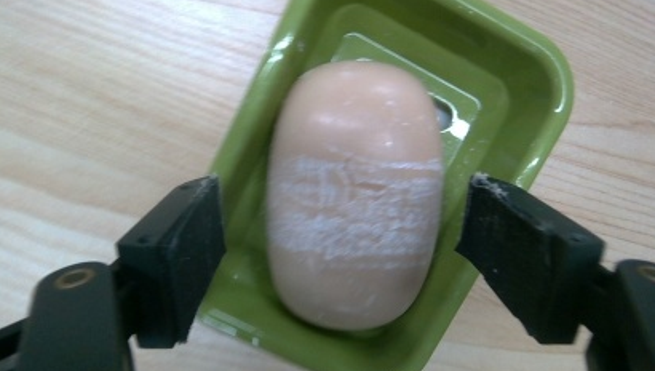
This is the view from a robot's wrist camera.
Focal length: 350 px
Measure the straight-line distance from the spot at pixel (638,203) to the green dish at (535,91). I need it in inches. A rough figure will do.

3 in

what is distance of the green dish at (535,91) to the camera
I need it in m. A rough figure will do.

0.12 m

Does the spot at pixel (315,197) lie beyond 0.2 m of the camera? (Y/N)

N

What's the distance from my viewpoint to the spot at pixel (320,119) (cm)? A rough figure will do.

10 cm

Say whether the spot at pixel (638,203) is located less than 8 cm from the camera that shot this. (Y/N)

N

